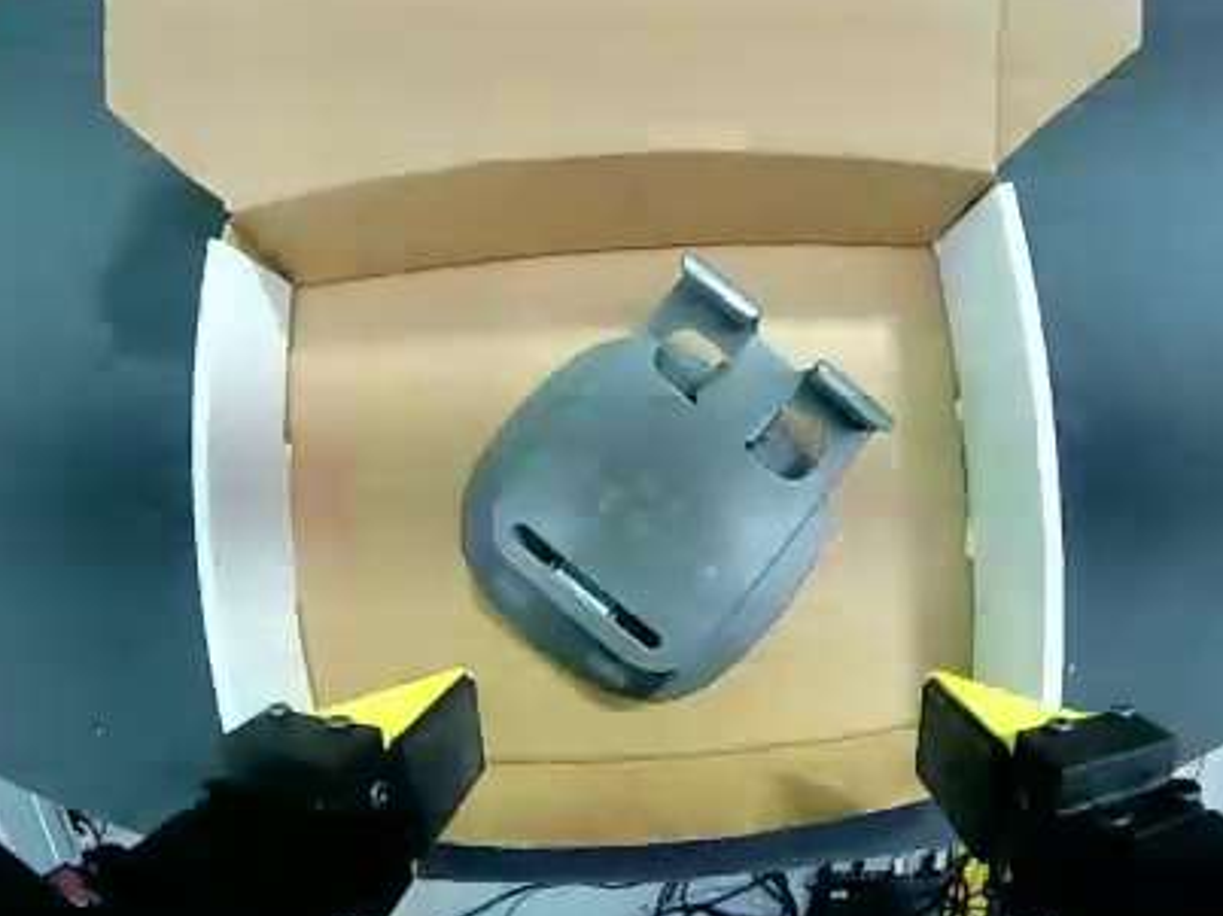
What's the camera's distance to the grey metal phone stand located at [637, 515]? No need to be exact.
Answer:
Roughly 14 centimetres.
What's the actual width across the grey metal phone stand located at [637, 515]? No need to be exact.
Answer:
Approximately 8 centimetres.
